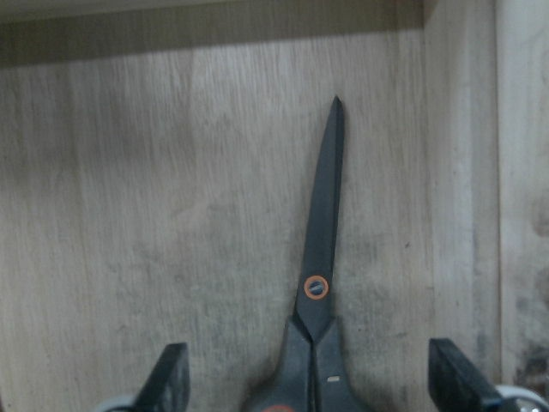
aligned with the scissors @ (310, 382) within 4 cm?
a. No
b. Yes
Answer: b. Yes
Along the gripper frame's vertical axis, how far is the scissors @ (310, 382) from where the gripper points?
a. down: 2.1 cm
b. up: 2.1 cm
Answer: a. down: 2.1 cm
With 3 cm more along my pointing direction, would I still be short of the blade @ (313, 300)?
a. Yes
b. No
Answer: b. No
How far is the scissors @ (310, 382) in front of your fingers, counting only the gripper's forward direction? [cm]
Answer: 1.3 cm.
